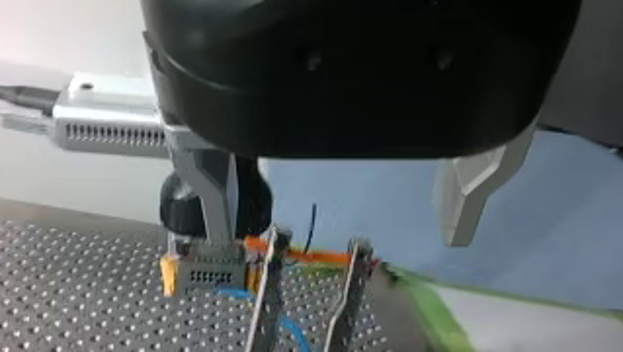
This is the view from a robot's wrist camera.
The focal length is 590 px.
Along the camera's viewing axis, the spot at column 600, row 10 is 41.3 inches out.
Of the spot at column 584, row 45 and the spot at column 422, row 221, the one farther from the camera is the spot at column 584, row 45.
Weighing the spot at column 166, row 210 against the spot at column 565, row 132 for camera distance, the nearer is the spot at column 166, row 210.
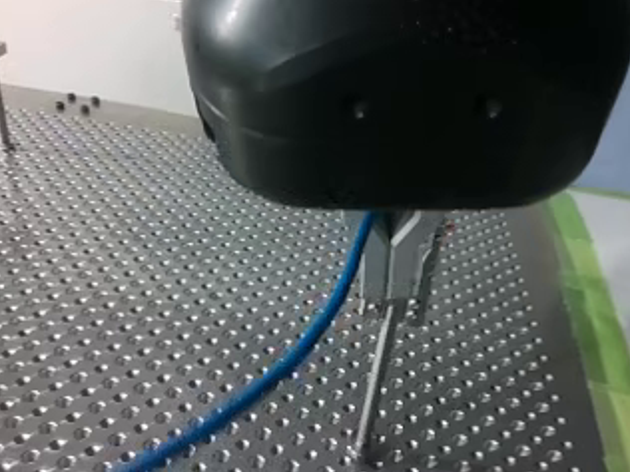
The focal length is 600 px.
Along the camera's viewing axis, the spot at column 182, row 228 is 21.3 inches out.
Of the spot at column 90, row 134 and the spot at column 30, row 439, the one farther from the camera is the spot at column 90, row 134.
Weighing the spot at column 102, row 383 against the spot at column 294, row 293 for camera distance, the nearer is the spot at column 102, row 383.
